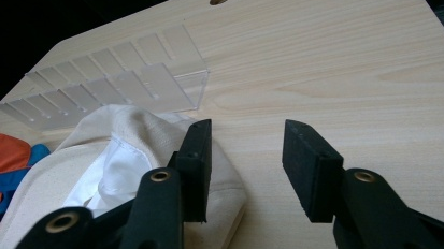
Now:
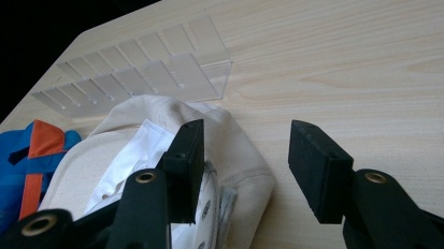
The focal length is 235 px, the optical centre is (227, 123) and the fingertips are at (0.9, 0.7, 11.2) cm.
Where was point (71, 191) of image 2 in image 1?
[34, 211]
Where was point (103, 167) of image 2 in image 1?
[71, 184]
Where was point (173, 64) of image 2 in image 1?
[145, 74]
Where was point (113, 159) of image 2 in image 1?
[82, 174]
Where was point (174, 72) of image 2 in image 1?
[148, 82]
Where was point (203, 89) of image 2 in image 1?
[179, 100]
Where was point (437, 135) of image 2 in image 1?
[407, 144]
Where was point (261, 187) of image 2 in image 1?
[229, 201]
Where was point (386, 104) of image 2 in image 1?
[359, 114]
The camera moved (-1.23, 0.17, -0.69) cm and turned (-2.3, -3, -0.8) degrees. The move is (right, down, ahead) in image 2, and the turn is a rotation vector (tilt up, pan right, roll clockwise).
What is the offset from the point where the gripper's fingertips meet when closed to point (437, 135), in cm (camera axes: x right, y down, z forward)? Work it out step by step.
Match in image 1: (407, 144)
Lens distortion: small, but the parallax is too slight for a reliable depth
Depth ≈ 15.7 cm
Right of the camera ≈ 14.2 cm
Down from the camera ≈ 0.9 cm
From the fingertips = (right, down, depth) - fingertips = (14.2, 0.9, 15.7) - (0.9, 0.7, 11.2) = (13.3, 0.2, 4.5) cm
Between the fingers? no
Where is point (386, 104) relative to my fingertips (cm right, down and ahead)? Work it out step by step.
Match in image 1: (359, 114)
Lens distortion: small
With the camera's turn undone = (359, 114) rotated by (2.3, 3, 0.8) degrees = (376, 106)
Parallax in x = 376 - 386 = -10 px
Pixels from centre = 376 - 227 = 149 px
Depth = (focal length * move right - pixels from centre * move ahead) / parallax = (235 * (-1.23) - 149 * (-0.69)) / (-10) = (-289.05 - (-102.81)) / (-10) = -186.24 / (-10) = 18.6 cm
Right of the camera = (x - centre x) * depth / focal length = (386 - 227) * 18.6 / 235 = 12.6 cm
Down from the camera = (y - centre y) * depth / focal length = (104 - 123) * 18.6 / 235 = -1.5 cm
From the fingertips = (right, down, depth) - fingertips = (12.6, -1.5, 18.6) - (0.9, 0.7, 11.2) = (11.7, -2.2, 7.4) cm
Between the fingers? no
